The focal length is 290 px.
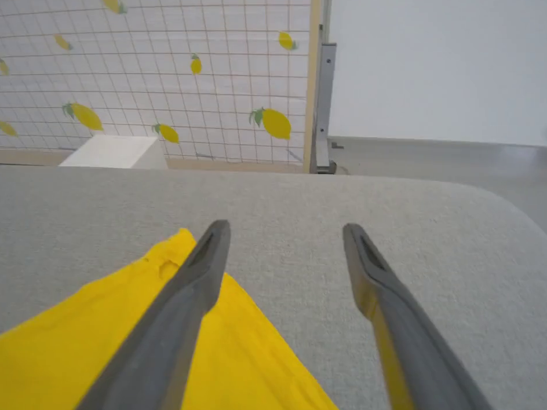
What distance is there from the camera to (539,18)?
69.2cm

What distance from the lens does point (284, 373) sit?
0.18 meters

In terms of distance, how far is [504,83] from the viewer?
80.8 cm

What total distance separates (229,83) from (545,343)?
751 millimetres

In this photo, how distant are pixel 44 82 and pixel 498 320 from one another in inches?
43.90

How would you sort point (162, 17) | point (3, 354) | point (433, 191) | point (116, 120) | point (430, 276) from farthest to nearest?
point (116, 120) → point (162, 17) → point (433, 191) → point (430, 276) → point (3, 354)

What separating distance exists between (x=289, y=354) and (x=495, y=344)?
0.15 meters

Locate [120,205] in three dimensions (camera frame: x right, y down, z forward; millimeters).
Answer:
(-167, 1, 311)

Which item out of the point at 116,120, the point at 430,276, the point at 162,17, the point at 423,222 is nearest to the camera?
the point at 430,276

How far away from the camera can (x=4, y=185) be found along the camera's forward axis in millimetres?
350

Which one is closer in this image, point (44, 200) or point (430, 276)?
point (430, 276)

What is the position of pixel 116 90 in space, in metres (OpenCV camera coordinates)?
(-0.439, -0.321, 0.794)

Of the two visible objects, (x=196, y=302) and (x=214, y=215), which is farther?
(x=214, y=215)

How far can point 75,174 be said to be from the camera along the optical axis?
366 mm

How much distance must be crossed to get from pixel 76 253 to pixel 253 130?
629 mm

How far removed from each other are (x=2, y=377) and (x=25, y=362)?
1.5 centimetres

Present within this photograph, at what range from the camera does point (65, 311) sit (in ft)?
0.69

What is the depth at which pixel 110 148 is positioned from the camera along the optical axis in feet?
2.77

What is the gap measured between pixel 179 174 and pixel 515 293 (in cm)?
36.4

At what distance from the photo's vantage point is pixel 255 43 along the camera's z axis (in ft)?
2.20

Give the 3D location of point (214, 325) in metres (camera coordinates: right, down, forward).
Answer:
(-0.041, 0.085, 0.201)

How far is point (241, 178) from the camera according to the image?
0.36 metres

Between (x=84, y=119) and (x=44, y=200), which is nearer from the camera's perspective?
(x=44, y=200)
